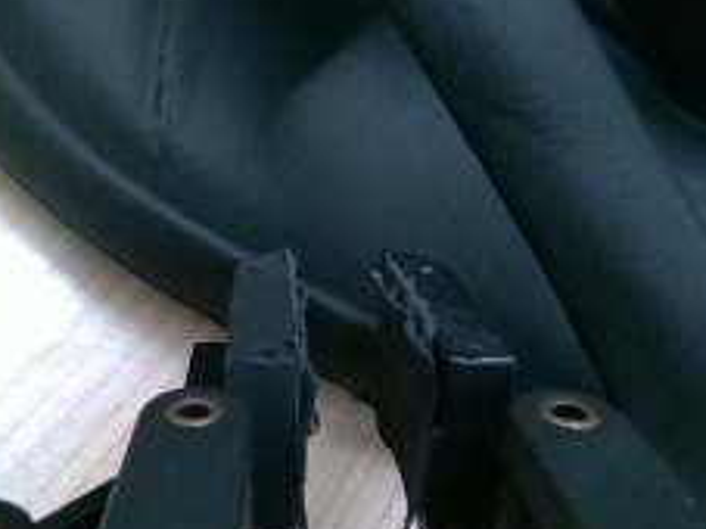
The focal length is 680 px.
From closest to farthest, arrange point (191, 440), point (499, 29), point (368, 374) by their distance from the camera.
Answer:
point (191, 440) → point (499, 29) → point (368, 374)

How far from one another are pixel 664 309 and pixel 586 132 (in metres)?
0.028

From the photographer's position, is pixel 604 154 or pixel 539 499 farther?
pixel 604 154

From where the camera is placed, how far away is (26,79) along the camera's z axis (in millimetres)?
118

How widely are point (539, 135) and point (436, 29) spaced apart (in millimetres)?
27

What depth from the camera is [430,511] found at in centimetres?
8.2

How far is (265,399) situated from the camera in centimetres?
7.4

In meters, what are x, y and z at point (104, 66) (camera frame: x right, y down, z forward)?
(-0.048, -0.038, 0.127)

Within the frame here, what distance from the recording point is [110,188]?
118 mm

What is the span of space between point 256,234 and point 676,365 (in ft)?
0.217

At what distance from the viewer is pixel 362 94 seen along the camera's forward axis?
148 mm

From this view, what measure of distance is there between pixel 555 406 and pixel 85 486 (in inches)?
3.11

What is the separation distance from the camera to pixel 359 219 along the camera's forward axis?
12.7 centimetres

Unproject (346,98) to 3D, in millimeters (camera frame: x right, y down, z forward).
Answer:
(-2, -35, 146)

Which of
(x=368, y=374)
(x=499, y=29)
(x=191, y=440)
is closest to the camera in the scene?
(x=191, y=440)

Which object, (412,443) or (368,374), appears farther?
(368,374)

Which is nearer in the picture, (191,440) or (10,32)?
(191,440)

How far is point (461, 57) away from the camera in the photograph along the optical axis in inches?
3.84

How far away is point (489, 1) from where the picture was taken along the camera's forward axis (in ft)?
0.304

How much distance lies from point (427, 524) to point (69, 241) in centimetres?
8.4

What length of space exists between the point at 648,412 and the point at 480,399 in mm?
41

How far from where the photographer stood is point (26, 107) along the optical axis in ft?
0.383

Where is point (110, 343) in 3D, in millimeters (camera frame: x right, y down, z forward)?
(-45, 15, 121)
